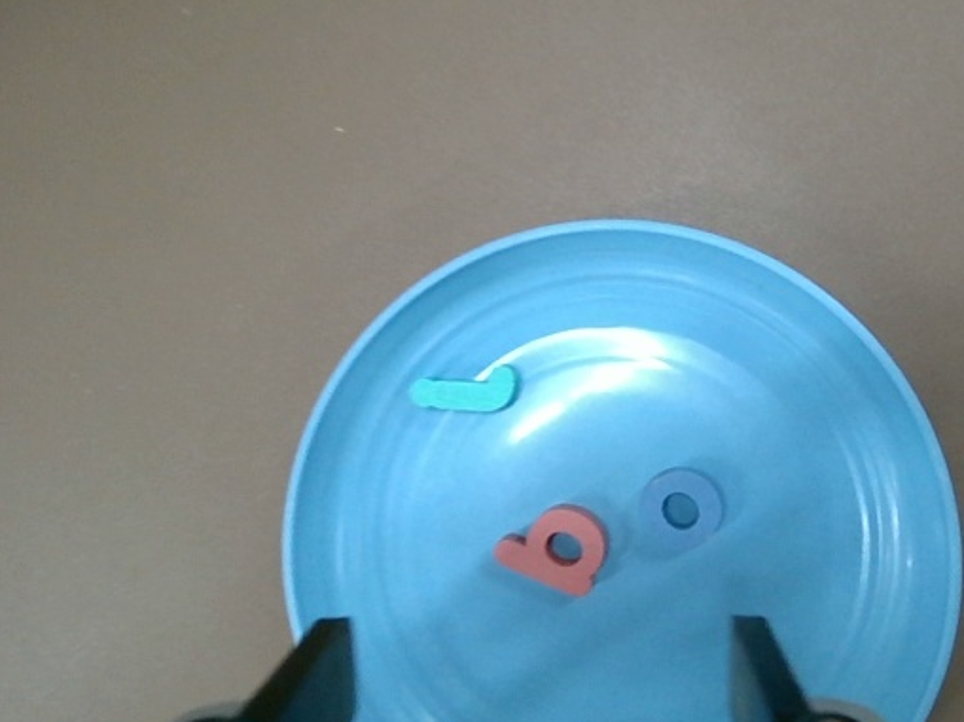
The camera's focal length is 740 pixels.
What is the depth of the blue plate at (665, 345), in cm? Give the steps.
Physical size ≈ 19.4 cm
Edge pixels: (288, 515), (955, 515)
Apparent size = 955 − 288 = 667 px
Depth = focal length × physical size ÷ apparent size = 740 × 19.4 ÷ 667 = 21.5 cm
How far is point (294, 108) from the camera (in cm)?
24.8
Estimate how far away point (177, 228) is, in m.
0.25
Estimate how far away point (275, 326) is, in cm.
24.8
